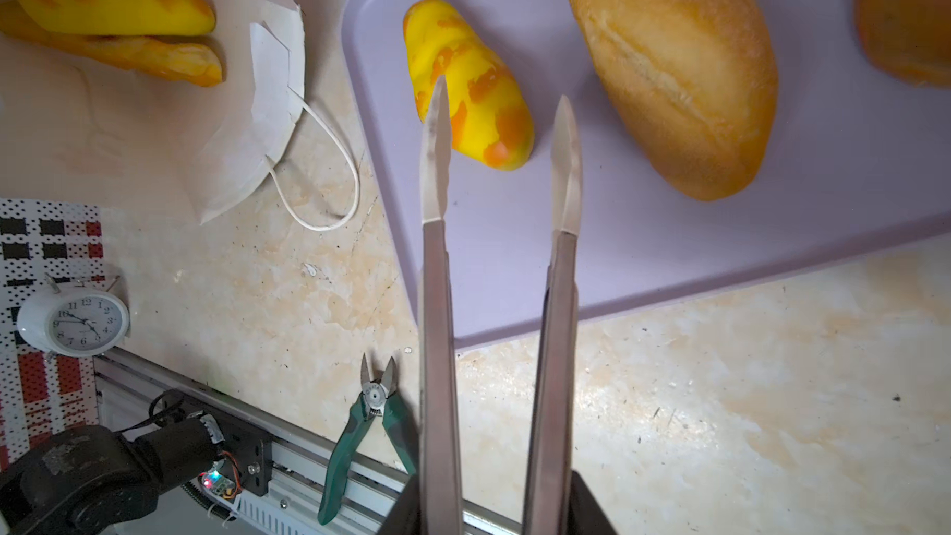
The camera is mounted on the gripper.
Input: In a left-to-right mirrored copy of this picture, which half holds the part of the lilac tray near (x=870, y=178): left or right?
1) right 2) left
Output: 2
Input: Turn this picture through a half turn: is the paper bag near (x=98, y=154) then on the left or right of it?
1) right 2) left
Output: 1
